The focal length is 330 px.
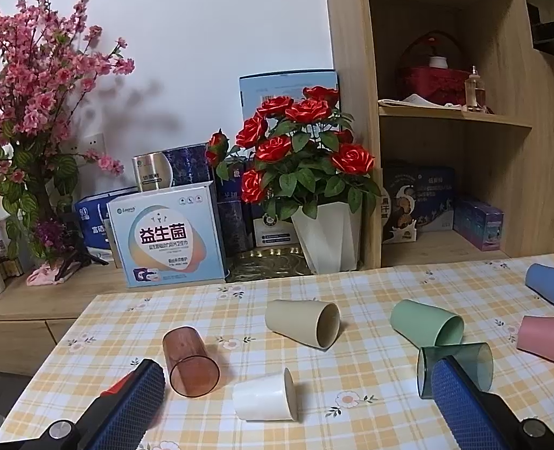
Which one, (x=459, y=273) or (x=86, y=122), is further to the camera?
(x=86, y=122)

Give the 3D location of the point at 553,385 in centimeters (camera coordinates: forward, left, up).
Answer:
(30.3, -39.0, -21.4)

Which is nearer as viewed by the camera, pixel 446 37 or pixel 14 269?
pixel 446 37

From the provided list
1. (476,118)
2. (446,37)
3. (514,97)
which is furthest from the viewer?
(446,37)

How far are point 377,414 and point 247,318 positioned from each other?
30.7cm

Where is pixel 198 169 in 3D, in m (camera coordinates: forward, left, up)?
(0.853, 0.207, 0.149)

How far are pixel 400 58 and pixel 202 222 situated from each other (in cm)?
72.3

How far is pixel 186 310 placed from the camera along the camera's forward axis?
634 millimetres

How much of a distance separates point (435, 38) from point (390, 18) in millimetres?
158

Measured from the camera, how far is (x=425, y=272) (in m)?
0.69

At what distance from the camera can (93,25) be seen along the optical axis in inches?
34.41

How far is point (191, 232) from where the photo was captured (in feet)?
2.58

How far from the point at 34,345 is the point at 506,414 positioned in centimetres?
110.8

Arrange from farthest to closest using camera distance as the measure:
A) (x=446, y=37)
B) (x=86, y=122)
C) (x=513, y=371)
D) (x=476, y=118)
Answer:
(x=86, y=122) → (x=446, y=37) → (x=476, y=118) → (x=513, y=371)

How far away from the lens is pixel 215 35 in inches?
35.37

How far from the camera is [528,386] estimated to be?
318 millimetres

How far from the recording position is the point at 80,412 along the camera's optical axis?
0.37 m

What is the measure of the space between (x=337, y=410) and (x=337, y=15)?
2.936ft

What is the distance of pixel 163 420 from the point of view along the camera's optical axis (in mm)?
363

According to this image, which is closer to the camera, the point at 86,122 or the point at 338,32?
the point at 338,32

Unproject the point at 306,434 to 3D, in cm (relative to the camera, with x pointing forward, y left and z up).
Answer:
(32.9, -3.2, -24.2)

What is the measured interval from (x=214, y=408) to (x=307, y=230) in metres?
0.44

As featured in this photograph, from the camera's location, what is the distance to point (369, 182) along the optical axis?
0.64m
